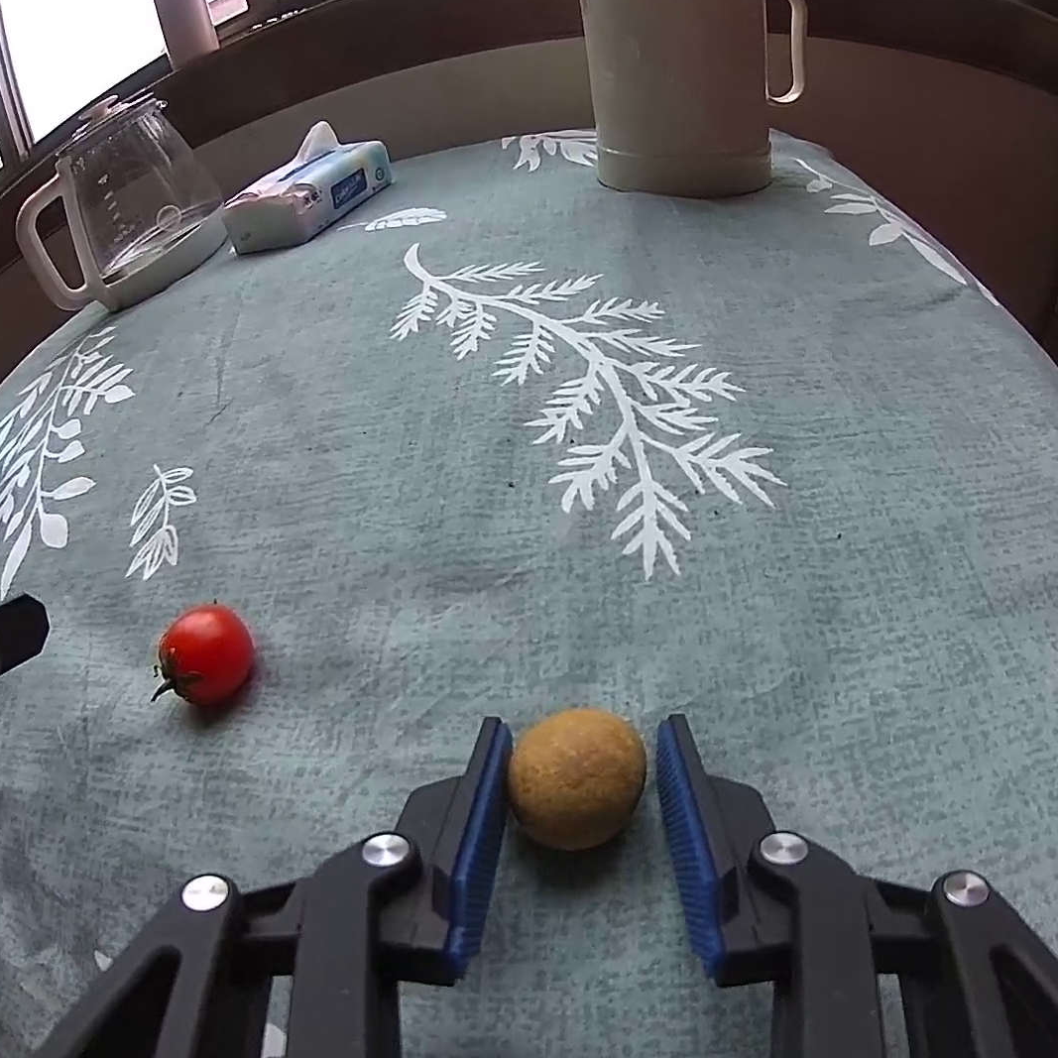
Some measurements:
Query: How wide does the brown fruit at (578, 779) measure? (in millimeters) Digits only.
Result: 26
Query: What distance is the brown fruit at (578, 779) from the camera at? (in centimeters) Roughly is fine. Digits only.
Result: 10
